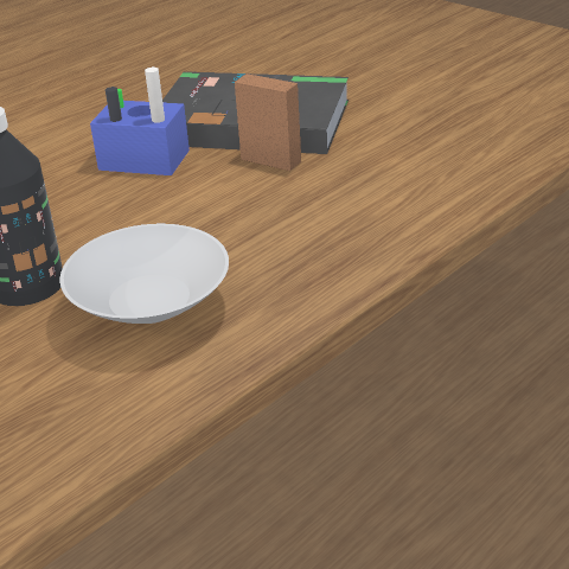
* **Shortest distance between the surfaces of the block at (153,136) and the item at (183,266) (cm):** 15 centimetres
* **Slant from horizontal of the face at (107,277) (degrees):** 39 degrees
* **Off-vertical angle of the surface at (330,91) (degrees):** 90 degrees
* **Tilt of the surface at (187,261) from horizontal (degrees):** 40 degrees
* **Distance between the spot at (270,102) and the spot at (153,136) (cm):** 12 centimetres
